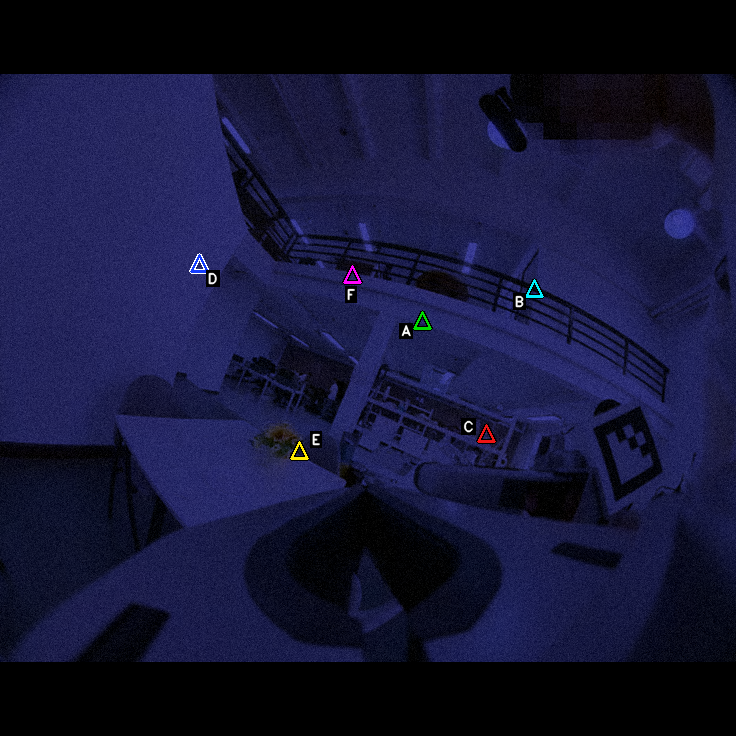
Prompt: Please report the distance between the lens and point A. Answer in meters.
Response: 2.73

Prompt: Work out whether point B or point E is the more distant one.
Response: point B

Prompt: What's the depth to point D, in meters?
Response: 1.20

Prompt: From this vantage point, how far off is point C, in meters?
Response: 2.60

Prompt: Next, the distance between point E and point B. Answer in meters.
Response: 3.83

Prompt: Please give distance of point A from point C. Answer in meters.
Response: 1.77

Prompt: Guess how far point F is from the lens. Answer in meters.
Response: 2.99

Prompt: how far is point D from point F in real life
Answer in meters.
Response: 2.13

